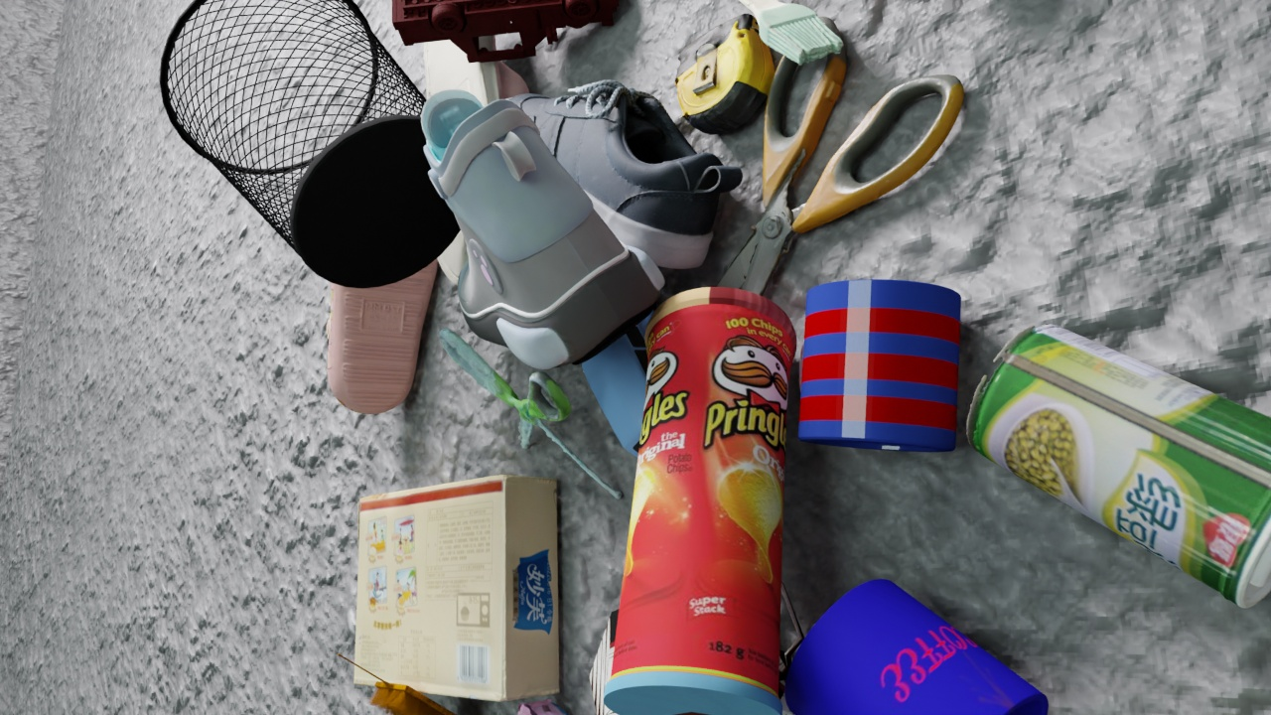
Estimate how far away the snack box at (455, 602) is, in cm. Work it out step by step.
Opposite edges: (457, 481), (457, 698)
Physical span parallel to the image plane ≈ 16.8 cm
Span in the image = 698 − 481 = 217 px
Focal length ≈ 910 px
Depth = focal length × physical span ÷ span in the image = 910 × 16.8 ÷ 217 = 70.5 cm
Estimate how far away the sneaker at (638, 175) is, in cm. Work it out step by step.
Opposite edges: (513, 97), (706, 257)
Physical span parallel to the image plane ≈ 17.0 cm
Span in the image = √((706 − 513)² + (257 − 97)²) = 251 px
Depth = focal length × physical span ÷ span in the image = 910 × 17.0 ÷ 251 = 61.6 cm
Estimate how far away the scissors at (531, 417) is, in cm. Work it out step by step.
Opposite edges: (439, 332), (621, 497)
Physical span parallel to the image plane ≈ 16.9 cm
Span in the image = √((621 − 439)² + (497 − 332)²) = 246 px
Depth = focal length × physical span ÷ span in the image = 910 × 16.9 ÷ 246 = 62.5 cm
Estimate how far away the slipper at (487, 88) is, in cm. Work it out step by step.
Opposite edges: (434, 42), (454, 283)
Physical span parallel to the image plane ≈ 20.4 cm
Span in the image = √((454 − 434)² + (283 − 42)²) = 242 px
Depth = focal length × physical span ÷ span in the image = 910 × 20.4 ÷ 242 = 76.7 cm
